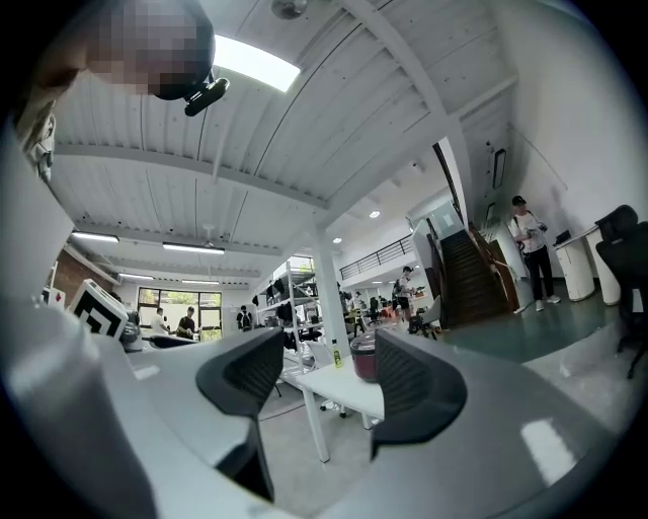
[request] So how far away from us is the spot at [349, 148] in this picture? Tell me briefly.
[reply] 5.2 ft or so.
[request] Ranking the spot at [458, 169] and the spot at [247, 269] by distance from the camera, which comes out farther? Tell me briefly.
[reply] The spot at [247, 269] is the more distant one.
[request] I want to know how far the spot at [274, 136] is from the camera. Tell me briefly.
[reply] 4.3 ft from the camera.
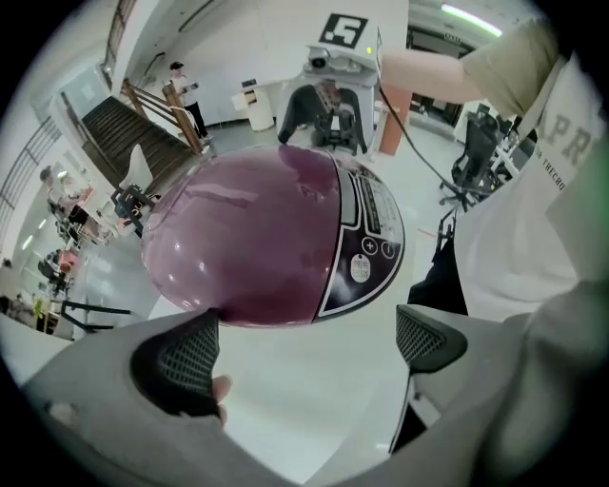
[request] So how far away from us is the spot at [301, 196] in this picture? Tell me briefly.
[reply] 0.4 ft or so.
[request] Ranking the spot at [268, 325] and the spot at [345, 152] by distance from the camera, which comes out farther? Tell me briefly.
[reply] The spot at [345, 152] is the more distant one.
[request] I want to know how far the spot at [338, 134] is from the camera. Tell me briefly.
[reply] 5.0 ft from the camera.
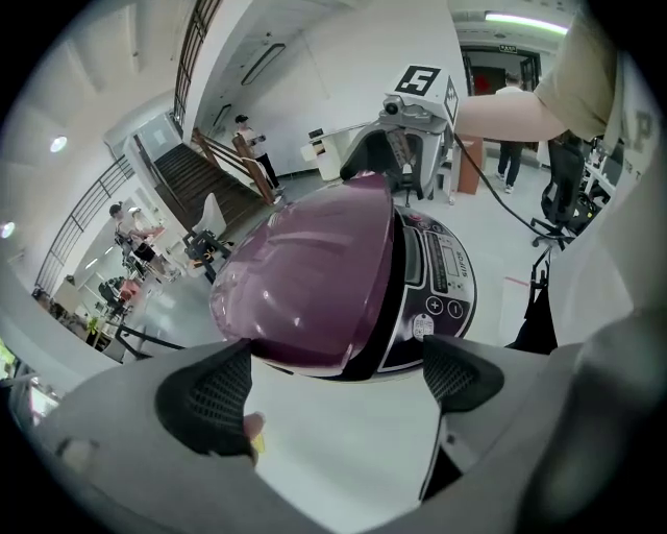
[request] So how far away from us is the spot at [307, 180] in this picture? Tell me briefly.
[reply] 9.7 ft or so.
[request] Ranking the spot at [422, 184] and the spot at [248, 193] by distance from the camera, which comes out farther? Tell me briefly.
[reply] The spot at [248, 193] is the more distant one.
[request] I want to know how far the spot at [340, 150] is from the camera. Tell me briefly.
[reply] 7.9 ft from the camera.
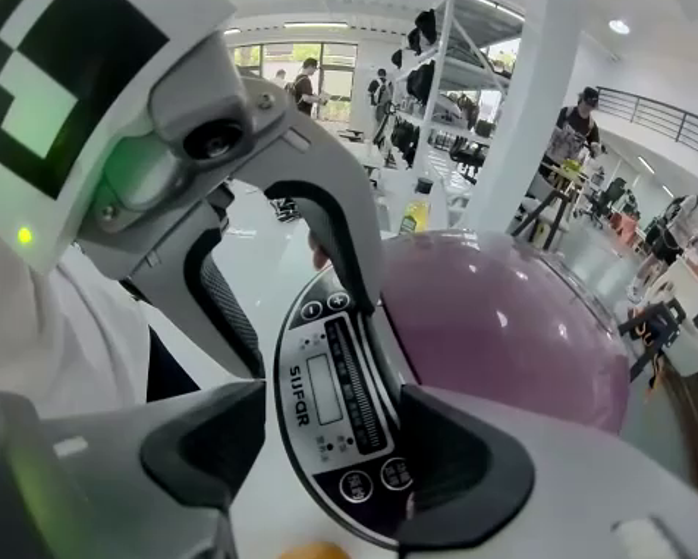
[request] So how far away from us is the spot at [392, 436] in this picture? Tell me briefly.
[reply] 0.3 ft or so.
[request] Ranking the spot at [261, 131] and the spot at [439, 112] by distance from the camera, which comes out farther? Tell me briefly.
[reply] The spot at [439, 112] is the more distant one.
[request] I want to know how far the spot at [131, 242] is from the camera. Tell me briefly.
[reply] 0.2 ft from the camera.
